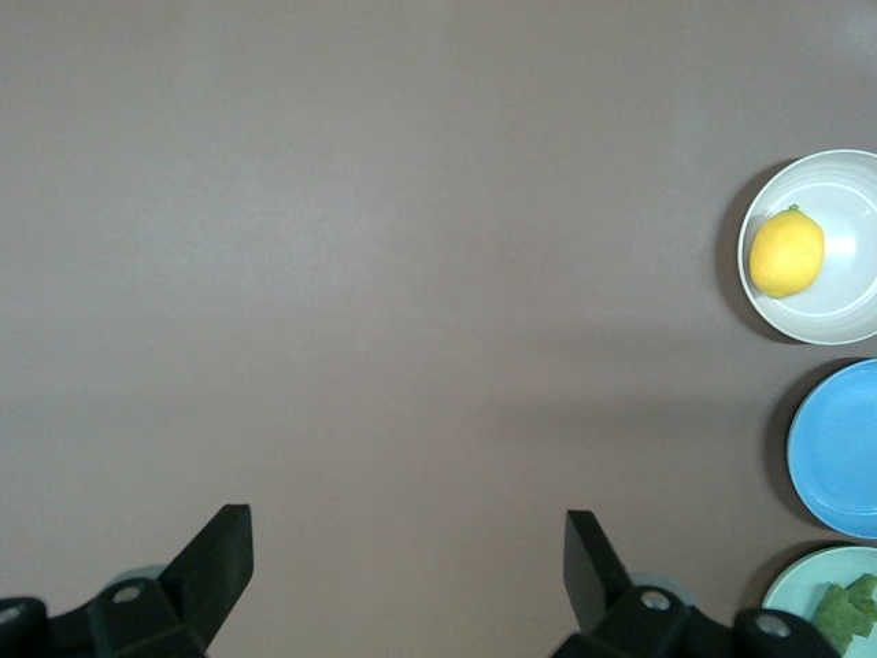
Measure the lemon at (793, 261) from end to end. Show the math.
Real size ≈ 7.1 cm
Endpoints: (760, 227), (813, 281)
Apparent size = √((813 - 760)² + (281 - 227)²) = 76 px
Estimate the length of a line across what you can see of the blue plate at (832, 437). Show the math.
Real size ≈ 16.7 cm
Endpoints: (832, 376), (832, 527)
Apparent size = 527 - 376 = 151 px
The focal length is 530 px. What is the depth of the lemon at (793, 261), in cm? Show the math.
Distance from the camera = focal length × real size / apparent size = 530 × 7.1 / 76 = 49.5 cm
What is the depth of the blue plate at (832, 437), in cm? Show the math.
Distance from the camera = focal length × real size / apparent size = 530 × 16.7 / 151 = 58.6 cm
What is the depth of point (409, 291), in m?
0.578
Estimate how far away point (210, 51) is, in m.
0.557
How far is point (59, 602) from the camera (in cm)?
61.8
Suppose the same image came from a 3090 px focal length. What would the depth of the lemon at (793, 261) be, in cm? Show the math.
Distance from the camera = focal length × real size / apparent size = 3090 × 7.1 / 76 = 288.7 cm
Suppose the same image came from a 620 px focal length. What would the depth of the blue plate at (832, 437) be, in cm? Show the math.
Distance from the camera = focal length × real size / apparent size = 620 × 16.7 / 151 = 68.6 cm
